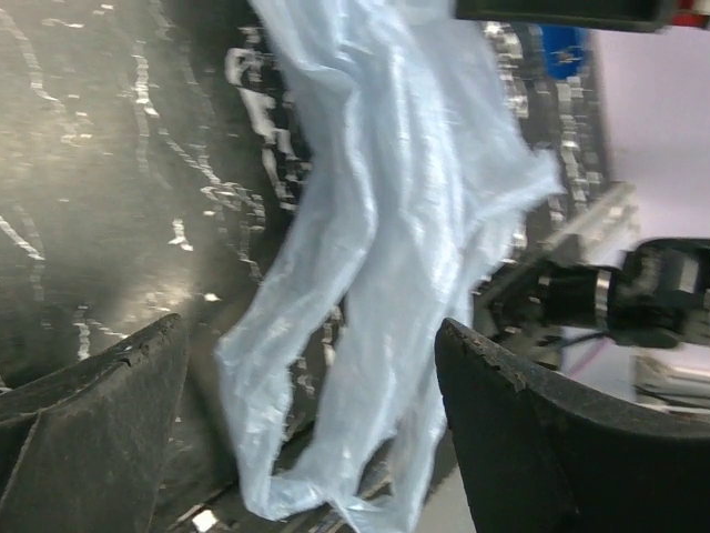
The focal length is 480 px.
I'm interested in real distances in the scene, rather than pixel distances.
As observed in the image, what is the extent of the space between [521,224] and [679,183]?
1.035ft

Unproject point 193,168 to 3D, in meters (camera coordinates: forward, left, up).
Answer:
(0.234, 0.081, 0.049)

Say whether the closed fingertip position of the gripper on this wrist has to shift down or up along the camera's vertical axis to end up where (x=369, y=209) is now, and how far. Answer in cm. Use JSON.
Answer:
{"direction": "up", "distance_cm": 4.6}

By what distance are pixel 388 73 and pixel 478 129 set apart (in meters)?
0.064

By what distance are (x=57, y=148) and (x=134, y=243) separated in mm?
51

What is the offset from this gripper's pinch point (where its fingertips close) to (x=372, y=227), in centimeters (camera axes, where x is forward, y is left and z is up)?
(7.8, -2.2, 3.8)

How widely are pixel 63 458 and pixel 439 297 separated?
0.179 meters

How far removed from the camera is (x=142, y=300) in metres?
0.216

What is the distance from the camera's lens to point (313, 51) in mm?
214

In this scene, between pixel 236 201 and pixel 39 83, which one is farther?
pixel 236 201

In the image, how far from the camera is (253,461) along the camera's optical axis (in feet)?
0.755

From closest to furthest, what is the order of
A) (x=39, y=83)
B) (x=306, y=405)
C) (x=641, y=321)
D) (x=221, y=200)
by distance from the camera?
(x=39, y=83)
(x=221, y=200)
(x=306, y=405)
(x=641, y=321)

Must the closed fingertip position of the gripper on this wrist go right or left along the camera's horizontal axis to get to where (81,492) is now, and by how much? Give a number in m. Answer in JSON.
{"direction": "left", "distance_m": 0.033}

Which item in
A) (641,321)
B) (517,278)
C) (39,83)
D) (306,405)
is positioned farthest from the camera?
(517,278)

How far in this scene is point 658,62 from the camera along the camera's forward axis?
23.64 inches

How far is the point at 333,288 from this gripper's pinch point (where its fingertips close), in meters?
0.077

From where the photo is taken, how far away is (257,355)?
0.700 ft

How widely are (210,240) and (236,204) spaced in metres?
0.025

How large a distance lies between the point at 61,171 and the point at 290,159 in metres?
0.123

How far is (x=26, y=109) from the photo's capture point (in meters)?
0.181

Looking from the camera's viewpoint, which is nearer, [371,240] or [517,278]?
[371,240]

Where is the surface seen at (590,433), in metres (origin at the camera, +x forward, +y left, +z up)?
(0.068, -0.033, -0.023)

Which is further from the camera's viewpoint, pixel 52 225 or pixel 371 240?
pixel 371 240

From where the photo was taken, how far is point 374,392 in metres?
0.239

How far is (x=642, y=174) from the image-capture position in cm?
66.7

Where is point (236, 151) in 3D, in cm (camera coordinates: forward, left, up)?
(25.1, 6.3, 6.1)

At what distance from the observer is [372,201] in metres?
0.227
